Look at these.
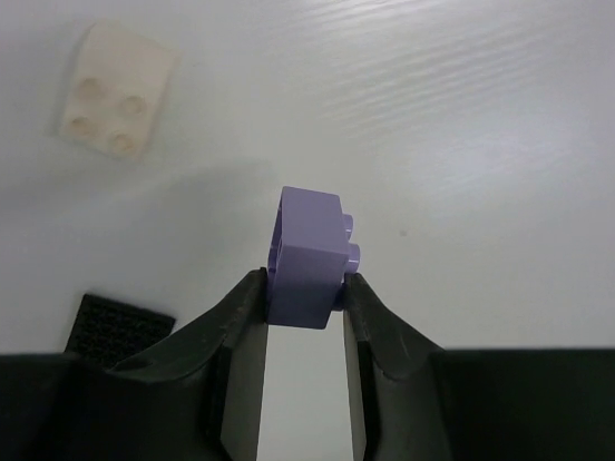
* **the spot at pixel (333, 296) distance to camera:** 13.0 cm
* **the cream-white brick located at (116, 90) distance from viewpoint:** 19.0 cm
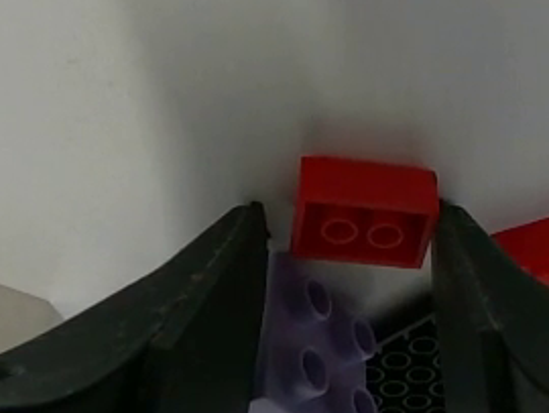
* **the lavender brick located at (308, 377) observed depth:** 14.3 cm
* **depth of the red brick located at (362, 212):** 14.0 cm
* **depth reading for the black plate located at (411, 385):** 18.3 cm
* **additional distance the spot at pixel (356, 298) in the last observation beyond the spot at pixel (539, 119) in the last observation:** 3.6 cm
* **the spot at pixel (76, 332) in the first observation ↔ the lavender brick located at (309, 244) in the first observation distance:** 17.5 cm
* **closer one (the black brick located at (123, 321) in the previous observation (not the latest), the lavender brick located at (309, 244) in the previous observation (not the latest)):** the lavender brick
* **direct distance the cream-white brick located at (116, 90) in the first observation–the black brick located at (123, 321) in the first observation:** 11.8 cm
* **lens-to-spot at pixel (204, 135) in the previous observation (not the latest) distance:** 20.3 cm
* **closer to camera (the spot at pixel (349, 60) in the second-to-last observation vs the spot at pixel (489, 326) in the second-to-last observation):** the spot at pixel (349, 60) in the second-to-last observation
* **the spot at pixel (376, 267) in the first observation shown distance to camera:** 24.6 cm
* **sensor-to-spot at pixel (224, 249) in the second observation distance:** 12.1 cm
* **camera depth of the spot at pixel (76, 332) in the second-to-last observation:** 23.5 cm
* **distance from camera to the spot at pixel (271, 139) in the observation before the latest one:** 20.8 cm
